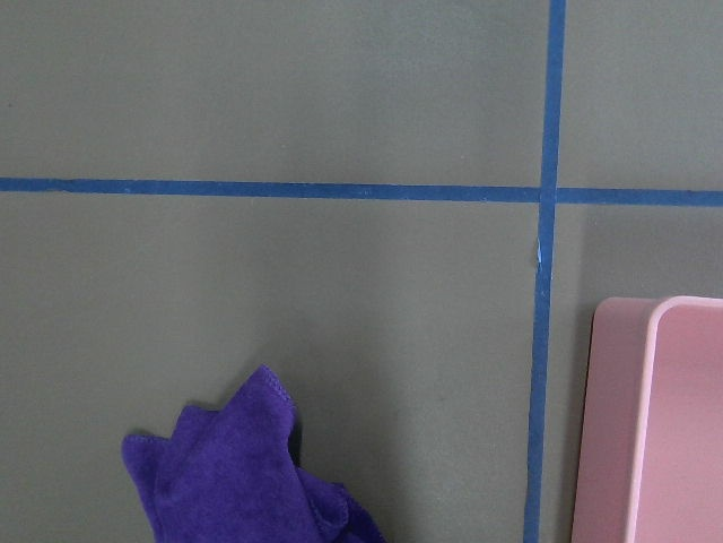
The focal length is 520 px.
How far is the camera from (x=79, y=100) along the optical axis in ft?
1.213

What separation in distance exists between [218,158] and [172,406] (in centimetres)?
17.8

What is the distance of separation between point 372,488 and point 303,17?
0.323m

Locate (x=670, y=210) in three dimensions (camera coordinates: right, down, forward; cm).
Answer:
(19.6, -3.7, 33.2)

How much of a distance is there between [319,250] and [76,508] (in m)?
0.264

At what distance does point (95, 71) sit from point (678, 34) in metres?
0.389

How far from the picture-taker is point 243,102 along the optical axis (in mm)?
357

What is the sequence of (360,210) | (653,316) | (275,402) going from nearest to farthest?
(653,316)
(275,402)
(360,210)

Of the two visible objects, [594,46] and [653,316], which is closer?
[653,316]

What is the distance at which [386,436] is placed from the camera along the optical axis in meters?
0.357

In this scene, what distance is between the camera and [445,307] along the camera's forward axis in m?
0.349

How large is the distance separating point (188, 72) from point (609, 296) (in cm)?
32.0

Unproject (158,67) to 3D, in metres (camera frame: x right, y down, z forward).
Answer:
(-0.142, -0.141, 0.363)

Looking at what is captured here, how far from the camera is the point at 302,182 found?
0.356 meters

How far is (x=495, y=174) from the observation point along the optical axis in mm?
342

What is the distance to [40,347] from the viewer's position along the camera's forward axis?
381 millimetres

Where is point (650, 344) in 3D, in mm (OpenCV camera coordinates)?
(132, 34, 240)

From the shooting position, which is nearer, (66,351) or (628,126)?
(628,126)

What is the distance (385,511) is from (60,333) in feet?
0.870

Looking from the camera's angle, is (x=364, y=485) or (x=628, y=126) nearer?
(x=628, y=126)

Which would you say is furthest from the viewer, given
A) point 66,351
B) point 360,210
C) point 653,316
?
point 66,351

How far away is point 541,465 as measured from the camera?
0.347 metres

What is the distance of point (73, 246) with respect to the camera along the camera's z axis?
37.5 cm
